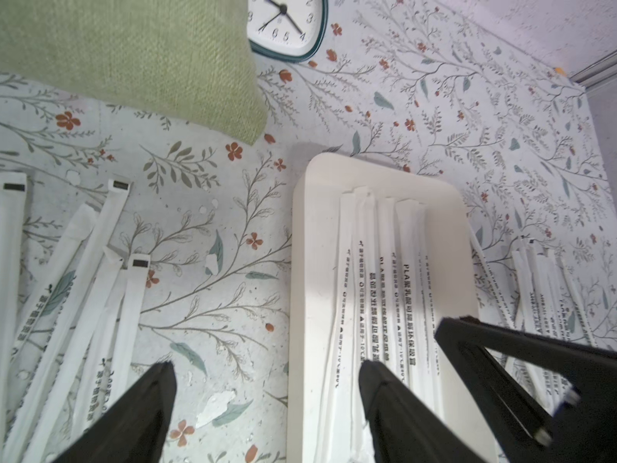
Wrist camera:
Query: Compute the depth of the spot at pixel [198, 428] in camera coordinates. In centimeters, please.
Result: 17.3
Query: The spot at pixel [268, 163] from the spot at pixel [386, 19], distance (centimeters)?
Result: 28.8
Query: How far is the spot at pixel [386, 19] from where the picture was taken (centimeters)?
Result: 37.2
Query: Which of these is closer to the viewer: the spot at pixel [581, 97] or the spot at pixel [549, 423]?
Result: spot at pixel [549, 423]
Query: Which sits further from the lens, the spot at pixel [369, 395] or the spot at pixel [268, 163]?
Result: spot at pixel [268, 163]
